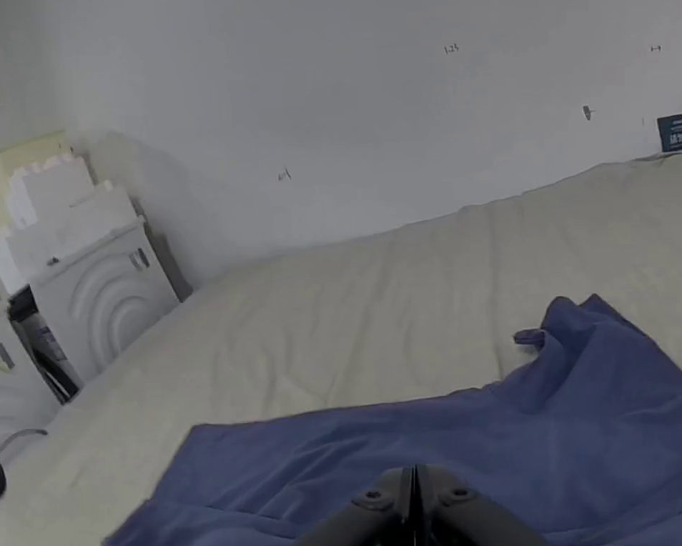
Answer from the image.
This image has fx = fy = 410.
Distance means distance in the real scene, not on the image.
The estimated distance from pixel <207, 338> to pixel <547, 454> is 78.8 centimetres.
The extra depth of pixel <195, 124> over pixel <623, 494> is 117.0 centimetres.
The estimated distance from pixel <668, 257> to pixel <623, 494> is 40.6 centimetres.
The camera's distance to pixel <139, 189> comes out to 159.2 centimetres.
Between pixel <207, 338> and pixel <493, 100>, the one closer to the camera is pixel <207, 338>.
For pixel <547, 454> versus pixel <668, 257>, closer to the camera is pixel <547, 454>.
